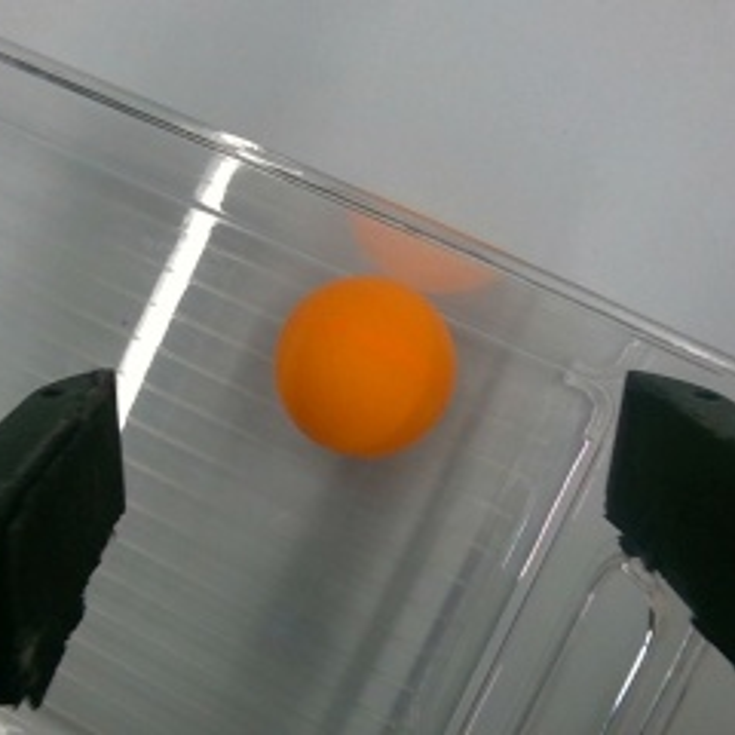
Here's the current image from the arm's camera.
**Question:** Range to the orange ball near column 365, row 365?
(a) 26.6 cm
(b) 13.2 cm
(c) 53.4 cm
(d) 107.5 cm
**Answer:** b

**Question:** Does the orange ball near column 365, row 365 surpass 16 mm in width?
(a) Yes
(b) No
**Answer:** a

